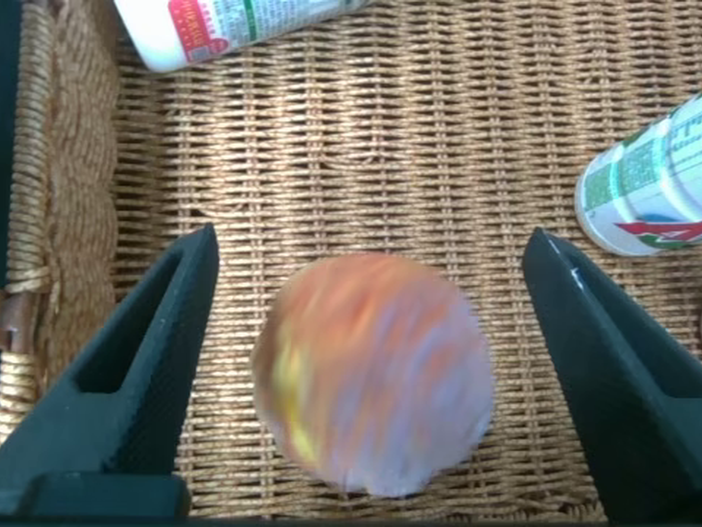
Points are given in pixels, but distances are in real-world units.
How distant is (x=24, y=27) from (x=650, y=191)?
0.218 metres

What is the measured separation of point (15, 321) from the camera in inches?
5.06

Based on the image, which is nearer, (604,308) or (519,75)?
(604,308)

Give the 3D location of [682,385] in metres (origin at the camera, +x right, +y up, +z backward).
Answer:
(0.060, -0.022, -0.087)

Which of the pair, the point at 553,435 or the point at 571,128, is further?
the point at 571,128

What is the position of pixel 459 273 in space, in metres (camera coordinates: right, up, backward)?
(0.049, -0.004, -0.218)

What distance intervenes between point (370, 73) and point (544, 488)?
0.667 feet

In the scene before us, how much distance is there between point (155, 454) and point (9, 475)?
0.95 inches

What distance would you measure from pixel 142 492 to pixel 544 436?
0.193m

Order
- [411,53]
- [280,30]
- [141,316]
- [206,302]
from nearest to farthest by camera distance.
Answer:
[141,316] < [206,302] < [280,30] < [411,53]

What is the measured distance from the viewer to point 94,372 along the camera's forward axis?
0.084 m

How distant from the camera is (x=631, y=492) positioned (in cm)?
8.5

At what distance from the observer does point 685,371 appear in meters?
0.089

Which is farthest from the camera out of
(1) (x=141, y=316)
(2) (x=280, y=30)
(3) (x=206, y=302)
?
(2) (x=280, y=30)

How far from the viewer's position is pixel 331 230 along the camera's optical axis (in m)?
0.212

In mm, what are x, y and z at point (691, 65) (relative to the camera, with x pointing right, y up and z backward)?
(179, 104, -255)

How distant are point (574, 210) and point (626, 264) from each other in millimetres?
36

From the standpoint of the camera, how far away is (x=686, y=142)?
157 millimetres

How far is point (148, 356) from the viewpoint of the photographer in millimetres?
86

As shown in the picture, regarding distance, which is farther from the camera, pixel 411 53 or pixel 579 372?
pixel 411 53

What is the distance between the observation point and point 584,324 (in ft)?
0.344

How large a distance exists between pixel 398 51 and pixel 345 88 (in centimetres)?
3.3

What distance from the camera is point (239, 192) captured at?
0.209m
